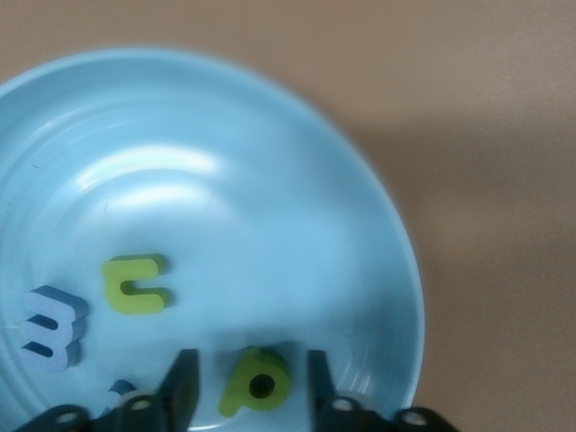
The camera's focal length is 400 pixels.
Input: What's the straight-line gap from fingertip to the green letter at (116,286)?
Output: The green letter at (116,286) is 0.068 m away.
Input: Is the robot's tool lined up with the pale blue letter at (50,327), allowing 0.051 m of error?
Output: No.
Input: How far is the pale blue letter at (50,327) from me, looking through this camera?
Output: About 0.169 m from the camera.
